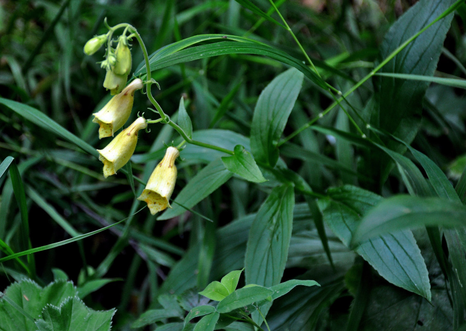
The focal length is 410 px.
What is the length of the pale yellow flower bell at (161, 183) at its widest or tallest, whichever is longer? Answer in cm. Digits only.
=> 4.0
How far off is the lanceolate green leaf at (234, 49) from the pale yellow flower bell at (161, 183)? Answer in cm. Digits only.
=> 8.5
